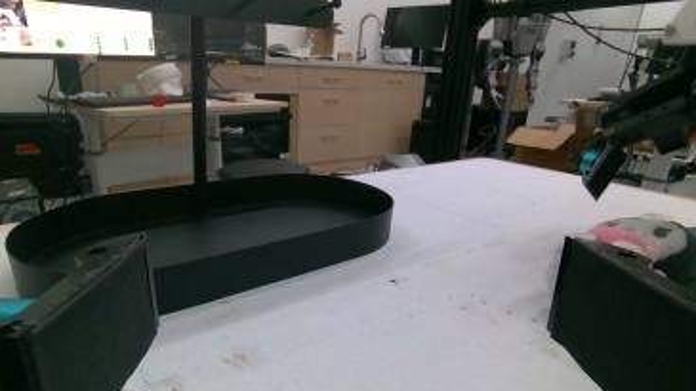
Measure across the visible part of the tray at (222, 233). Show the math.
Physical span ≈ 25.3 cm
Edges: (11, 272), (389, 218)
Span in pixels = √((389 − 11)² + (272 − 218)²) = 382 px
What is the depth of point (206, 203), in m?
0.382
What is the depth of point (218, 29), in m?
1.856
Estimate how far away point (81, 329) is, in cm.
6.3
